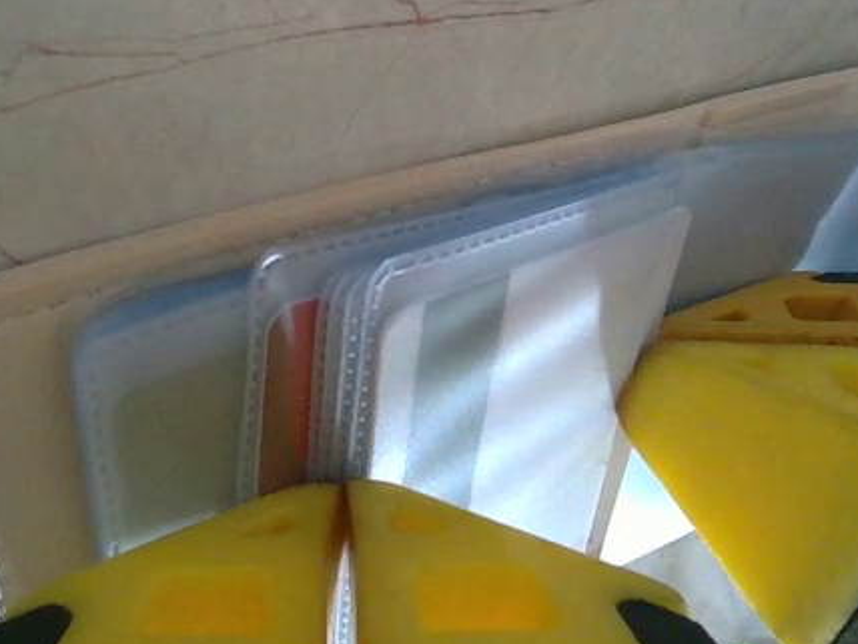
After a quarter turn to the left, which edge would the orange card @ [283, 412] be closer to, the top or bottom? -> bottom
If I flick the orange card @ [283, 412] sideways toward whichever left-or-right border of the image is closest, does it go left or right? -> left
